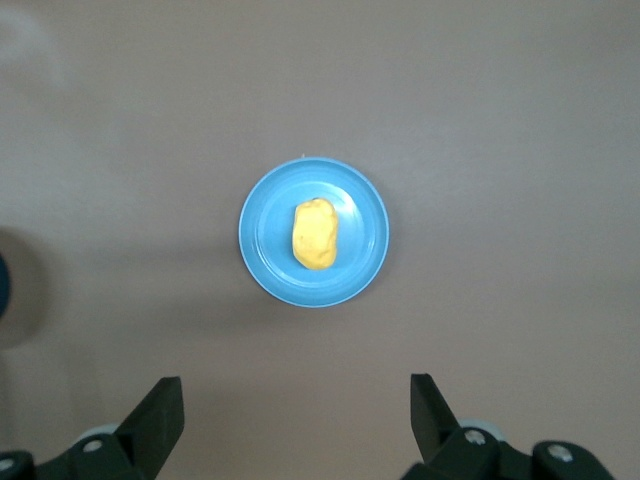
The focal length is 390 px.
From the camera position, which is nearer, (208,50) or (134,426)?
(134,426)

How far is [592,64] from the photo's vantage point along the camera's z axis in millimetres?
498

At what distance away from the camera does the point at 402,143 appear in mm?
514

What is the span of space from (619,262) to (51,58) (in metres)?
0.816

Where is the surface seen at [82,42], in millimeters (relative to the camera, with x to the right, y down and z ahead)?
(-322, -267, 514)

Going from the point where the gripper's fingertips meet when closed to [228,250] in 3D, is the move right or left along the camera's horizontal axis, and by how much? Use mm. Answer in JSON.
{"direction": "left", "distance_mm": 119}

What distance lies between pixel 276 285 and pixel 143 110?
0.297 metres

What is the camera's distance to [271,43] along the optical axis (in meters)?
0.507

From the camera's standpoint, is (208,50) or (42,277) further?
(42,277)

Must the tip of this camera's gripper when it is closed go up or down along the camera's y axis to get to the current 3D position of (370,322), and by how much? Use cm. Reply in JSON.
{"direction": "down", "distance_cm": 5.2}

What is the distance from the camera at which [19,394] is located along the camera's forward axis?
560 millimetres

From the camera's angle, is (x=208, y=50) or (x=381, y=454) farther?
(x=381, y=454)

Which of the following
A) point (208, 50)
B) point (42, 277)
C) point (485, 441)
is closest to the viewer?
point (485, 441)

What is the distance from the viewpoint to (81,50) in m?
0.515

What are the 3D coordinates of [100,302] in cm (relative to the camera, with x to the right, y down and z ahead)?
(-31.5, 8.6, 54.5)

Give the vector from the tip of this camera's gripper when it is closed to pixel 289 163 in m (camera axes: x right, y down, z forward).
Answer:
(-0.032, -0.161, 0.336)

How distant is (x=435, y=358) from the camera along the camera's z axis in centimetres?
53.7

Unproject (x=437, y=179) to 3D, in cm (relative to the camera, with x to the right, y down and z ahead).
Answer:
(15.4, -8.3, 51.7)

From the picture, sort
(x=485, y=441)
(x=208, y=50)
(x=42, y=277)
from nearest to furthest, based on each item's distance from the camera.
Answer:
(x=485, y=441) < (x=208, y=50) < (x=42, y=277)

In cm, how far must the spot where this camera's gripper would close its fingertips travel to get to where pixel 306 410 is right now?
42.6

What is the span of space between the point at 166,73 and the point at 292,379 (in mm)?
453

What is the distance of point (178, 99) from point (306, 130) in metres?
0.177

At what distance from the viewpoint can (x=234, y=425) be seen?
554 mm

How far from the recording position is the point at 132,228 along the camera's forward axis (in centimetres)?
53.4

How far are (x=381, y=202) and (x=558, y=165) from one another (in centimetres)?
24.5

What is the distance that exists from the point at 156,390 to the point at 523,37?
579 millimetres

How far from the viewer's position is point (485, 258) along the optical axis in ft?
1.719
